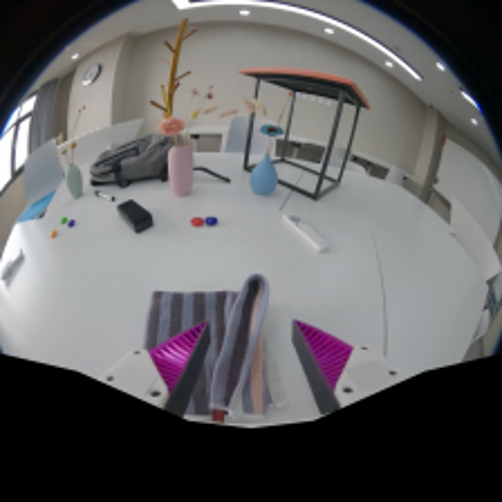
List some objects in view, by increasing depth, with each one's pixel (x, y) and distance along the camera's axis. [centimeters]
- striped cloth: [238, 375], 18.6 cm
- pink vase: [180, 157], 47.7 cm
- white remote control: [294, 220], 49.0 cm
- gray backpack: [146, 157], 56.8 cm
- blue vase: [263, 178], 56.9 cm

